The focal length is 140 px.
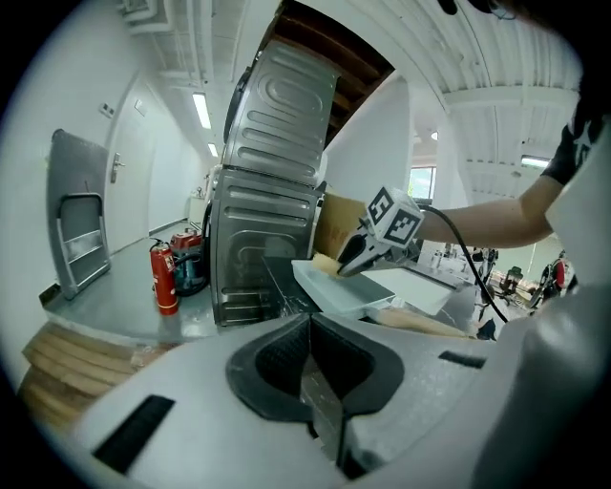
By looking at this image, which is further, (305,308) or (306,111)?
(306,111)

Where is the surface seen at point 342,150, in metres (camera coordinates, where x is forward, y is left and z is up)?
(1.753, -0.489, 1.270)

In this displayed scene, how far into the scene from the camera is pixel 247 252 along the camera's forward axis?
0.689 meters

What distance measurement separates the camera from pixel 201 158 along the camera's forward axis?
359.3cm

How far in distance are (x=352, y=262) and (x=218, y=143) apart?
4.882 meters

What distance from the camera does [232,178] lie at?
0.563 meters

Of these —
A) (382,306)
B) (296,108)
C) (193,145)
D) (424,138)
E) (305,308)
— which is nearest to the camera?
(382,306)

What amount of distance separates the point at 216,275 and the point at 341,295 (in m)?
0.633

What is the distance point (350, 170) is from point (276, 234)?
4.609 feet

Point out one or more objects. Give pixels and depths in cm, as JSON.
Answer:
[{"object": "pan", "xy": [333, 289], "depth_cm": 31.9}]

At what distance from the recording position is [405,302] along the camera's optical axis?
30.5 cm

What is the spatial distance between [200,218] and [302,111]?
13.846ft

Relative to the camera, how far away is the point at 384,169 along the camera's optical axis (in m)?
1.232

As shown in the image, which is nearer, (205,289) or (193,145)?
(205,289)

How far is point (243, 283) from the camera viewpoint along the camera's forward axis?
2.370 feet

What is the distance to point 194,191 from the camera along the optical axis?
3606 millimetres

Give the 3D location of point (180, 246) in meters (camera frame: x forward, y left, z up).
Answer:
(0.888, 0.948, -0.030)

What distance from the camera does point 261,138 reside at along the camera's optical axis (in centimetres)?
56.4
